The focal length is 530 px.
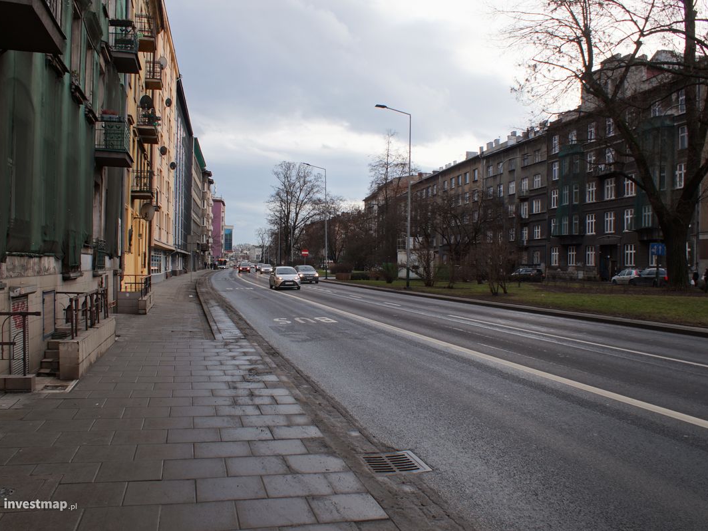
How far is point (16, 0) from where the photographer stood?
18.6 feet

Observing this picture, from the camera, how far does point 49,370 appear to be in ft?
23.4

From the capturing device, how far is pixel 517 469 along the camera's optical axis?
4172 mm

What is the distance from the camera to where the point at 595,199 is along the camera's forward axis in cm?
4980

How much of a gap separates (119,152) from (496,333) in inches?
410

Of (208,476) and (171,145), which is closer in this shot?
(208,476)

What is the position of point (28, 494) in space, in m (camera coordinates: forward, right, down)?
(3.33, -2.02, 1.42)

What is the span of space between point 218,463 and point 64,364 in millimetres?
3757

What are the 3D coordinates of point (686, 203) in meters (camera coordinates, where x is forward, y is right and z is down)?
(24.27, 15.22, -2.84)

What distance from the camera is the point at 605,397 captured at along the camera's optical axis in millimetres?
6364

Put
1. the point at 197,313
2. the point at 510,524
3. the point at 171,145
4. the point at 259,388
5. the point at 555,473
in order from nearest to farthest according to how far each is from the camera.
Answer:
1. the point at 510,524
2. the point at 555,473
3. the point at 259,388
4. the point at 197,313
5. the point at 171,145

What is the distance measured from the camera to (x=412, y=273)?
48735mm

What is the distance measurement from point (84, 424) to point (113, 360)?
3.63 m

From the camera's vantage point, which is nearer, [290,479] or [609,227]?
[290,479]

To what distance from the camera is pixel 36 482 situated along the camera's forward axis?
3.49 m

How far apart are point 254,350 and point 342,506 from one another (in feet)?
22.1

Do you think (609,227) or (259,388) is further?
(609,227)

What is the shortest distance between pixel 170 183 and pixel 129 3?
1045 inches

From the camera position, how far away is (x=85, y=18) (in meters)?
11.7

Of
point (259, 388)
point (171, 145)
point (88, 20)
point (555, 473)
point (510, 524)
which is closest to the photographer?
point (510, 524)

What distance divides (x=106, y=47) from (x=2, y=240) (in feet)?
31.6

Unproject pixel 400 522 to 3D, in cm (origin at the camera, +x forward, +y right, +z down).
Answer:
(317, 28, 153)

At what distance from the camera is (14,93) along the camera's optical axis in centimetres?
712
